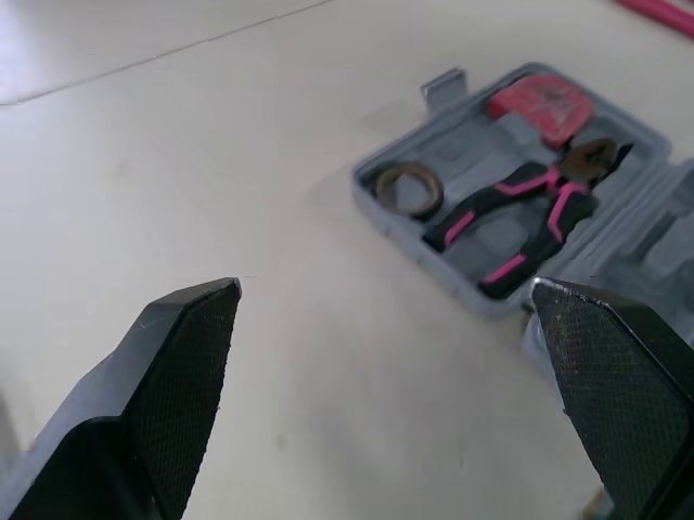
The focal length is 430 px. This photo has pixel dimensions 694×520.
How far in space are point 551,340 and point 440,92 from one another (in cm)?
23.2

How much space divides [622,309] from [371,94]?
0.275 metres

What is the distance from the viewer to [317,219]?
0.248m

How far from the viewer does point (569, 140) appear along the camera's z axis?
0.291 m

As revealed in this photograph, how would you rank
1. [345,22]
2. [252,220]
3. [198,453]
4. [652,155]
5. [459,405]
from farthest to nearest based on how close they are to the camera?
1. [345,22]
2. [652,155]
3. [252,220]
4. [459,405]
5. [198,453]

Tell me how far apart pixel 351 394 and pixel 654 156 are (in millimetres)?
259

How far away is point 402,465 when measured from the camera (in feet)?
0.605

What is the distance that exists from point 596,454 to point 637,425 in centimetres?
1.3

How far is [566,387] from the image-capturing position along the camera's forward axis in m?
0.086

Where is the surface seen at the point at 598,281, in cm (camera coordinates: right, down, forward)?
(13.8, 1.2, 23.3)

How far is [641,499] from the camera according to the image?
0.210ft

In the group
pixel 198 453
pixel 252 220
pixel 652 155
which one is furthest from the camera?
pixel 652 155

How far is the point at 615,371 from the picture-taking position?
71 mm

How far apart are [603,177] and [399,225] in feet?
0.473

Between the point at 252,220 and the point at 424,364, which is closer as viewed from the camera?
the point at 424,364

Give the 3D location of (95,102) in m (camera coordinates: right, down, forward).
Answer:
(-0.173, -0.108, 0.291)

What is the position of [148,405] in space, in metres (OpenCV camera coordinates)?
(-0.029, 0.021, 0.061)

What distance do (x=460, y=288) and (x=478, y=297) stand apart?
1.1 centimetres

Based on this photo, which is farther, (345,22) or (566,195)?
(345,22)

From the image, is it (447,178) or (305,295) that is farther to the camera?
(447,178)

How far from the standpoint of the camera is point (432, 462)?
0.609ft

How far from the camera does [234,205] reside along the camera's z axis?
24.9 cm

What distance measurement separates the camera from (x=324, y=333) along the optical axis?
0.212 meters
